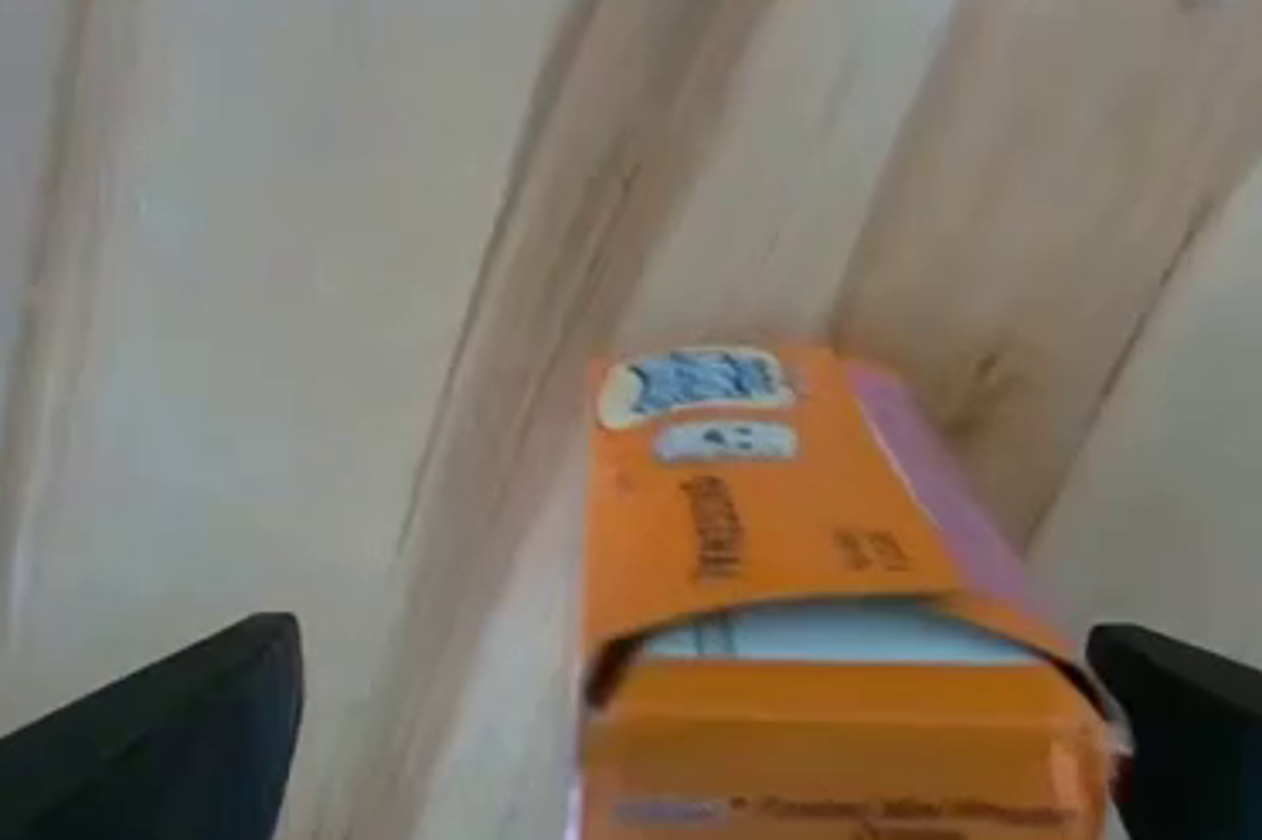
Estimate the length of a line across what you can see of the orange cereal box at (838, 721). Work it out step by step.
Real size: about 4.0 cm
Edge pixels: (582, 702), (1125, 743)
Size in pixels = sqrt((1125 - 582)^2 + (743 - 702)^2) = 545 px
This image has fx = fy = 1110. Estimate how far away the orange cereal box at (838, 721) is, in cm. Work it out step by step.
Depth = focal length * real size / size in pixels = 1110 * 4.0 / 545 = 8.1 cm
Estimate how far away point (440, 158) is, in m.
0.14
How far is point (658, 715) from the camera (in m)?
0.08
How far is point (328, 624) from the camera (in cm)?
16.1
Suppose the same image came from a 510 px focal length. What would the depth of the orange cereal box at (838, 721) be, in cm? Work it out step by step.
Depth = focal length * real size / size in pixels = 510 * 4.0 / 545 = 3.7 cm
